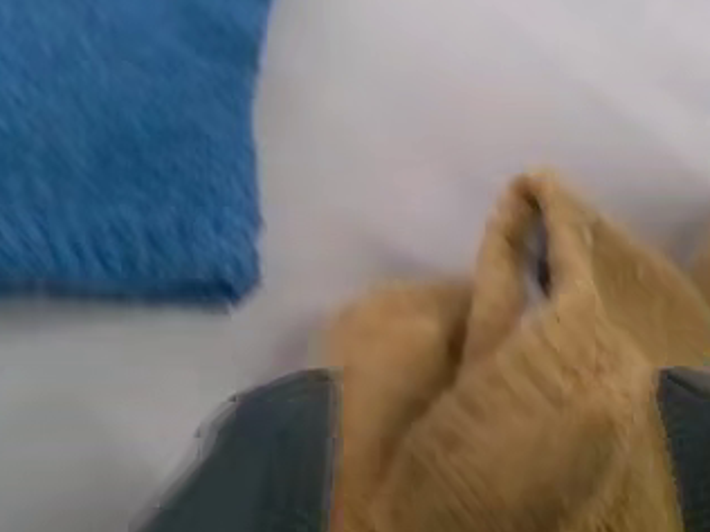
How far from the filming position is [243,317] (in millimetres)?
138

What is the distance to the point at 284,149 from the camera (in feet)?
0.542

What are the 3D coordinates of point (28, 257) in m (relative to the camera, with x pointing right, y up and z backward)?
(-0.045, 0.001, -0.127)

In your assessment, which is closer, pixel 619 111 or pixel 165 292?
pixel 165 292

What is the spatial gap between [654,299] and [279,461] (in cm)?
11.0

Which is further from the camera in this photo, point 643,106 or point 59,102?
point 643,106

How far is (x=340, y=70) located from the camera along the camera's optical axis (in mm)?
186

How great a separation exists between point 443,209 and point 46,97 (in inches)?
2.78

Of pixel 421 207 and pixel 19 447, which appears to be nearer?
pixel 19 447

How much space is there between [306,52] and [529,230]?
0.061 metres

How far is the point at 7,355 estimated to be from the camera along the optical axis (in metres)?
0.122

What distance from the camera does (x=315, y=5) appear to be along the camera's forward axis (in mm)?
198

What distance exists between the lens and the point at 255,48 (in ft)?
0.571

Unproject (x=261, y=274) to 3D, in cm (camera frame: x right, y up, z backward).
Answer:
(-1.5, -0.2, -14.4)

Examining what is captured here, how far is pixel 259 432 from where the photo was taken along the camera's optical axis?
92mm

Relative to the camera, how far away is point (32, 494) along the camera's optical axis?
0.357 feet

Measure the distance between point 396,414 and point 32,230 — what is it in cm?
5.9

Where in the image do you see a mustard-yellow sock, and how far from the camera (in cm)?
(535,468), 11.4 cm
